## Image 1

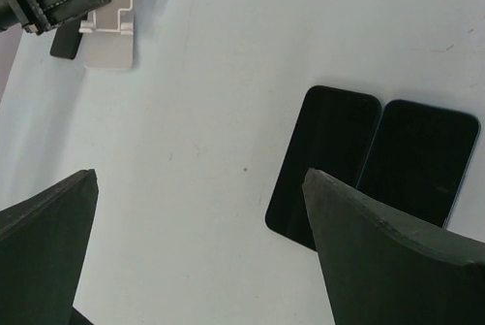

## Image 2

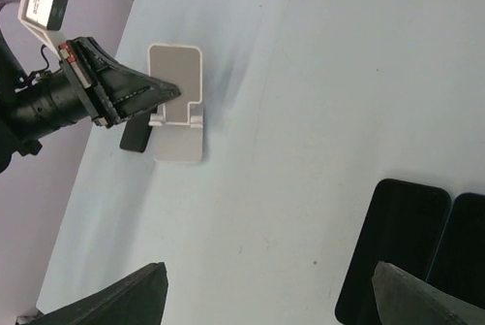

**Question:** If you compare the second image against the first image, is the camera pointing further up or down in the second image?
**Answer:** up

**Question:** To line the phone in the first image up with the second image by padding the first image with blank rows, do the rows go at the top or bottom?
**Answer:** top

